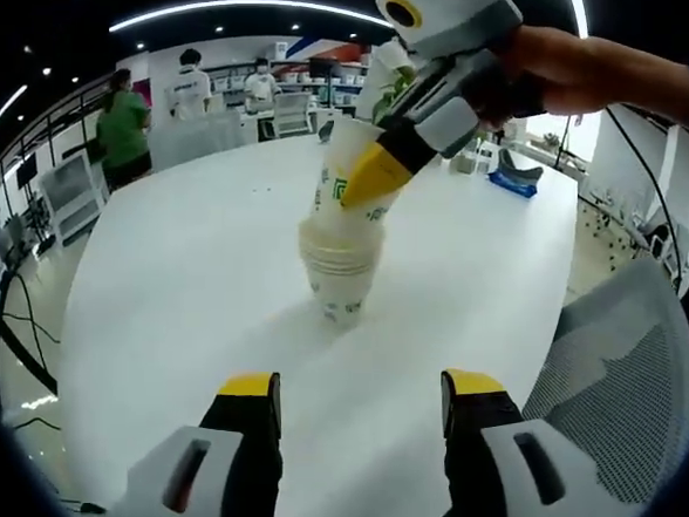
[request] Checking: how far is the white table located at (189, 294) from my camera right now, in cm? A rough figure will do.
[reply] About 29 cm
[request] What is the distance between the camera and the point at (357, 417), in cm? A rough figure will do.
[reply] About 18 cm
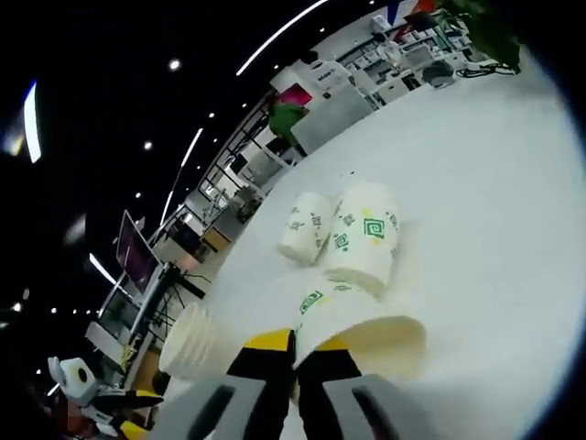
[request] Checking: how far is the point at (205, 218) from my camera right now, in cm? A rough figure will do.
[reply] About 511 cm
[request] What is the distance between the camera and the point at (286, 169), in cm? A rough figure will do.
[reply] About 183 cm
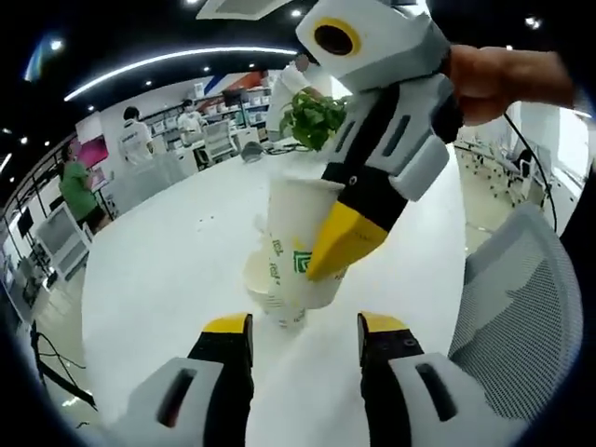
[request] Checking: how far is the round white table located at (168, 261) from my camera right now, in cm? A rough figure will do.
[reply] About 38 cm
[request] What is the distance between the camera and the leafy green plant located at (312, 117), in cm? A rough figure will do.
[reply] About 67 cm
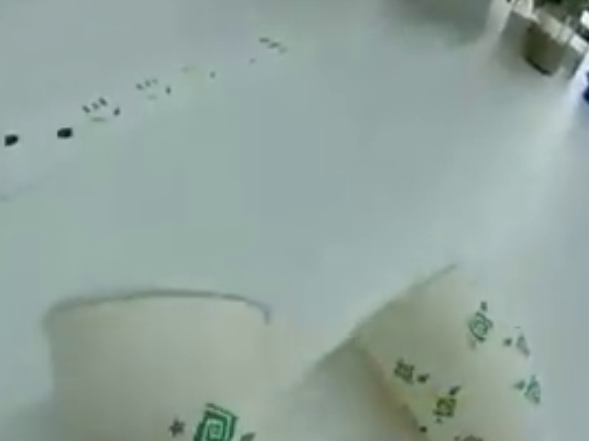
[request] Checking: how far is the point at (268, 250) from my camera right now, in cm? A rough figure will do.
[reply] About 24 cm
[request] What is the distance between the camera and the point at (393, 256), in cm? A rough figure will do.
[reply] About 27 cm
